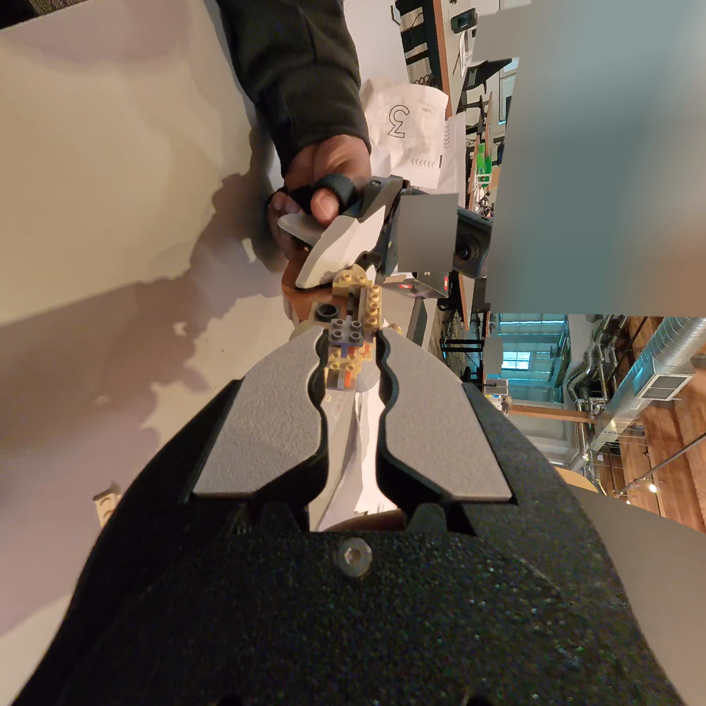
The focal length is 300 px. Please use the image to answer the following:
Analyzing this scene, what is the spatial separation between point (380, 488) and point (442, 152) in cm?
49.4

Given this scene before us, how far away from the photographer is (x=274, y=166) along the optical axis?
0.936 ft

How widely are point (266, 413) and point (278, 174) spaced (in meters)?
0.287

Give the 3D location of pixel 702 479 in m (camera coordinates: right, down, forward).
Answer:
(4.122, 1.488, 3.489)

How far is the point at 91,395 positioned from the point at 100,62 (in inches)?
7.24

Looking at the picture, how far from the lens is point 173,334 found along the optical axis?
20.3 cm

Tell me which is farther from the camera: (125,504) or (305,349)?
(305,349)

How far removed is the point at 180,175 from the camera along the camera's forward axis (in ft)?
0.671

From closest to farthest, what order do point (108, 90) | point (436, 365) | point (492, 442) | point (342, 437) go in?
point (492, 442), point (436, 365), point (108, 90), point (342, 437)

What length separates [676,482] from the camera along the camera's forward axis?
13.797 feet

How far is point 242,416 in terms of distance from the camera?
8.1 centimetres

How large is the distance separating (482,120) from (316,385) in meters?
5.121

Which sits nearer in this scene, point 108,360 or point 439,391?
point 439,391

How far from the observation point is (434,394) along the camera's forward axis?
0.297 feet

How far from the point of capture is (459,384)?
9.5cm

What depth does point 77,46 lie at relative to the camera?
154 mm

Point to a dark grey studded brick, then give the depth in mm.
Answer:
[346, 330], 140 mm

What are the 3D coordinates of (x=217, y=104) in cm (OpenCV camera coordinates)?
(-10.4, -19.2, 22.8)
